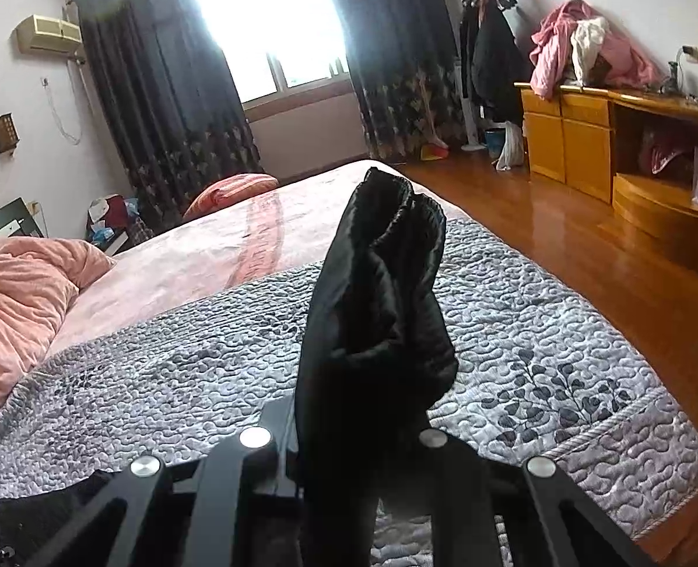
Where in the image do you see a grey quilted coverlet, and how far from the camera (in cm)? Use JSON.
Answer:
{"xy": [544, 343], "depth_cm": 46.8}

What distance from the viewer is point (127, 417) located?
539mm

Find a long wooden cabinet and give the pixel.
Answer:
[650,146]

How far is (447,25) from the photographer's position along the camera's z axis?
2.691 metres

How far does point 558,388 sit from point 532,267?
0.290 metres

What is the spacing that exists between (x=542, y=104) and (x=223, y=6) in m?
2.782

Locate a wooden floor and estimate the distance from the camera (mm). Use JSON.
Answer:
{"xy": [603, 274], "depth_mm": 1221}

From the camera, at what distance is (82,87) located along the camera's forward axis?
224.4cm

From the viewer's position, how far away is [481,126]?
304.5 centimetres

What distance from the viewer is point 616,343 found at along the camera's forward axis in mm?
415

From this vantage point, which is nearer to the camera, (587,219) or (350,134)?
(587,219)

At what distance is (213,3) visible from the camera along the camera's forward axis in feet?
7.648

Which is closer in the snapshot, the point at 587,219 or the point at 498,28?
the point at 587,219

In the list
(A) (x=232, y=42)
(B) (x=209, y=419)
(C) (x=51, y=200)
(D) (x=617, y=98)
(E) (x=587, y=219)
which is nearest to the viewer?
(B) (x=209, y=419)

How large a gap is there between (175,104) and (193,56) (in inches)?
18.17

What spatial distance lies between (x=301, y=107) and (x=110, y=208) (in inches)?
73.07

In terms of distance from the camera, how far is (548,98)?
1.588 meters

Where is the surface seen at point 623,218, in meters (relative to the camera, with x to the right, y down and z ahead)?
(1.446, -0.340, 1.460)

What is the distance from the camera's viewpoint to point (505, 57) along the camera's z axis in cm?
186.5

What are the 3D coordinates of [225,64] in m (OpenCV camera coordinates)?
(-1.063, -1.905, 2.566)
